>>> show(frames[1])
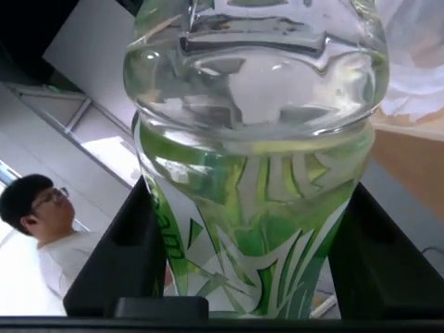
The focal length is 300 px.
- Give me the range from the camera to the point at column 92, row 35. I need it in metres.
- Roughly 2.4 m
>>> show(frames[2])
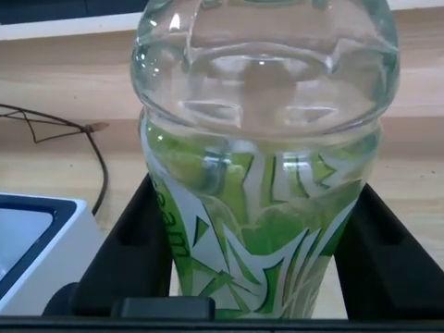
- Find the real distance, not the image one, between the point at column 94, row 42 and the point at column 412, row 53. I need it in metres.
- Roughly 0.5 m
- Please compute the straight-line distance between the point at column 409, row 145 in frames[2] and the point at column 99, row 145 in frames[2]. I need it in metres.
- Roughly 0.4 m
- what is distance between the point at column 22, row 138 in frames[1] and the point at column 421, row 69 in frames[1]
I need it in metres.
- Roughly 1.9 m
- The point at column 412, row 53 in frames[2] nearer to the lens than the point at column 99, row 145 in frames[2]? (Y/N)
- Y
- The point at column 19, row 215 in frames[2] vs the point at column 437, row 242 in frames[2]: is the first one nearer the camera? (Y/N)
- Y
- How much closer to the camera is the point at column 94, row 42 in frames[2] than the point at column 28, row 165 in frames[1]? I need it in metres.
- 1.2 m
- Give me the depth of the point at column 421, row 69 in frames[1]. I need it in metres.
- Roughly 0.5 m
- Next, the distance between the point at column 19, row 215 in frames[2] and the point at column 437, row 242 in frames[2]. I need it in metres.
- Roughly 0.3 m
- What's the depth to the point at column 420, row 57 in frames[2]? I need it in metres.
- Roughly 0.4 m
